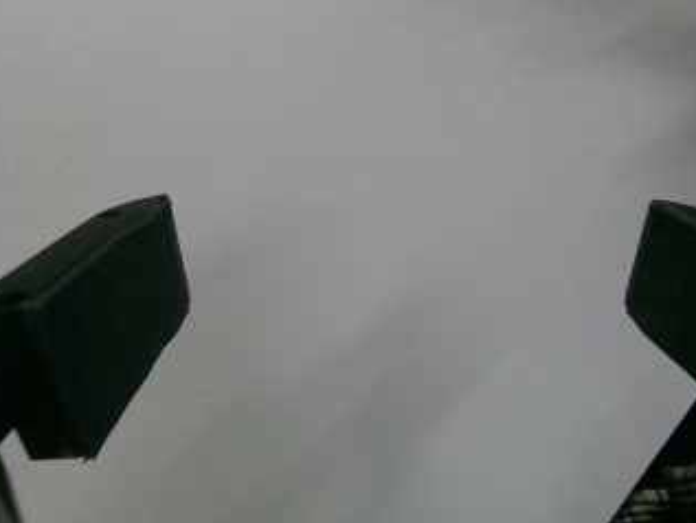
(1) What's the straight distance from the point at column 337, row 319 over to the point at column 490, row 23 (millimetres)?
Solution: 256 mm.
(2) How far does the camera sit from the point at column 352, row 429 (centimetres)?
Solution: 17 cm.
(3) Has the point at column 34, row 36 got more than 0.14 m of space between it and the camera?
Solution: Yes.
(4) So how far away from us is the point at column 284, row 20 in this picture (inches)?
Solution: 12 in.
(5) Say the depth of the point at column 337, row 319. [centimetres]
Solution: 19 cm.
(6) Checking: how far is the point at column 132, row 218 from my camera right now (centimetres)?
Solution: 8 cm.
